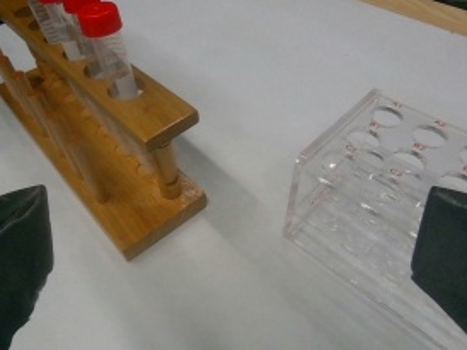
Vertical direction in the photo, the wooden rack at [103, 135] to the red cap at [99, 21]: up.
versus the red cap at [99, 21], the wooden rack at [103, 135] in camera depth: farther
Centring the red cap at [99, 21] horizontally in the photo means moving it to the right.
